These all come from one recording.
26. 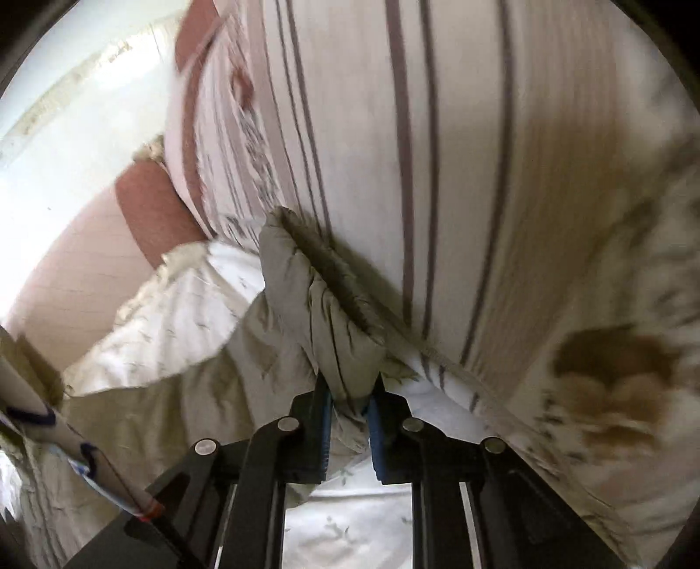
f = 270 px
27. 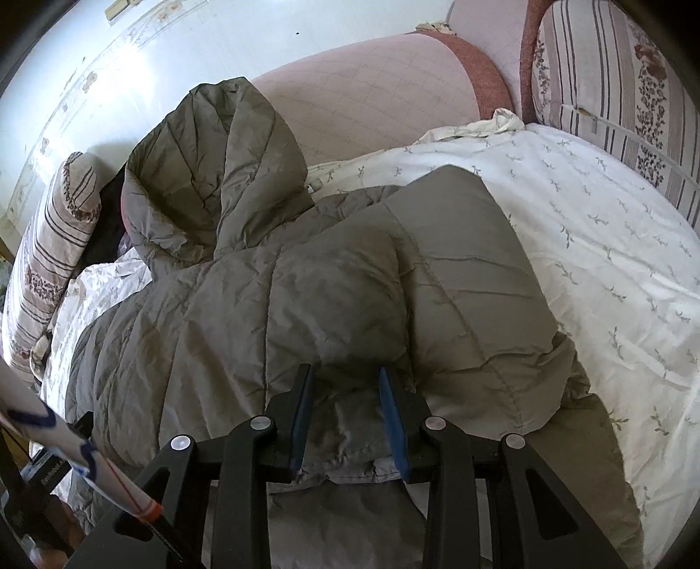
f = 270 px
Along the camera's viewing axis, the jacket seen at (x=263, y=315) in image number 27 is 13.4 cm out.
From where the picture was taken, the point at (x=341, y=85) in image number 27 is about 31.4 cm away.
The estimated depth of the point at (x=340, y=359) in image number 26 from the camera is 11.2 cm.
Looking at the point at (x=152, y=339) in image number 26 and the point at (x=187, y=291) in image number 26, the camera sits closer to the point at (x=152, y=339) in image number 26.
